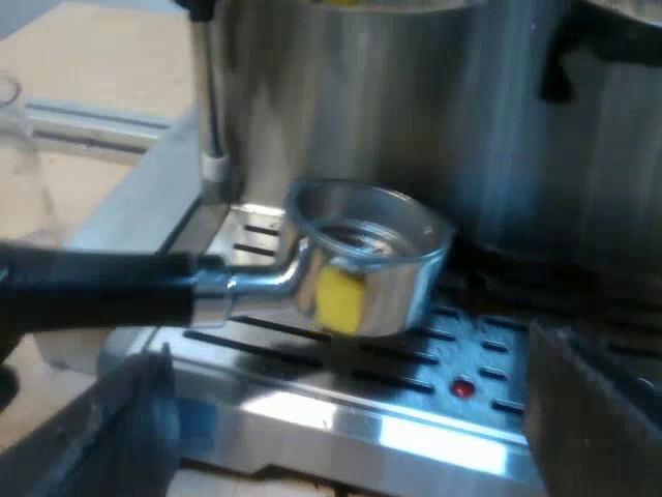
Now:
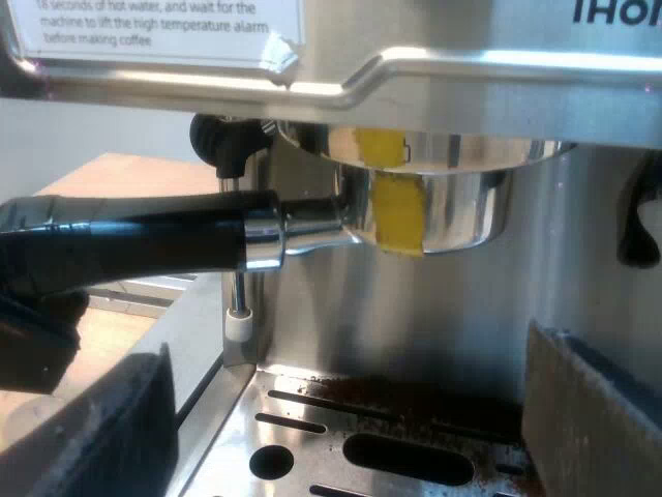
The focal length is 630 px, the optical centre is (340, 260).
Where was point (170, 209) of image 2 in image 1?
moved
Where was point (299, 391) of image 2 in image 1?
[272, 227]
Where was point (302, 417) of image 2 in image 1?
[274, 247]
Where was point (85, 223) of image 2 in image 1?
moved
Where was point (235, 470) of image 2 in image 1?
hidden
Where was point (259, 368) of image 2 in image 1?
[233, 206]
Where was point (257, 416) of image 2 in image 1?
[234, 245]
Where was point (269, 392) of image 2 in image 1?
[244, 227]
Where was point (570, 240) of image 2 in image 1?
[515, 84]
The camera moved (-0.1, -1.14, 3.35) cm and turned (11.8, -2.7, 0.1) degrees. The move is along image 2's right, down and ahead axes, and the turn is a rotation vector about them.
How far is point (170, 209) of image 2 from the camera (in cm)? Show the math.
Same point in image 1: it moved, so can't triangulate
Depth ≈ 19.7 cm
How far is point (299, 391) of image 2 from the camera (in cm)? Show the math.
Same point in image 1: (272, 227)
Lens distortion: small
Corrected for the turn = (272, 227) rotated by (-11.8, 2.7, -0.1) degrees = (302, 358)
Shift in y = 358 - 391 = -33 px
Pixels from centre = 358 - 260 = 98 px
Depth = (focal length × move down - pixels from centre × move ahead) / shift = (630 × (-1.14) - 98 × 3.35) / (-33) = (-718.2 - 328.3) / (-33) = -1046.5 / (-33) = 31.7 cm
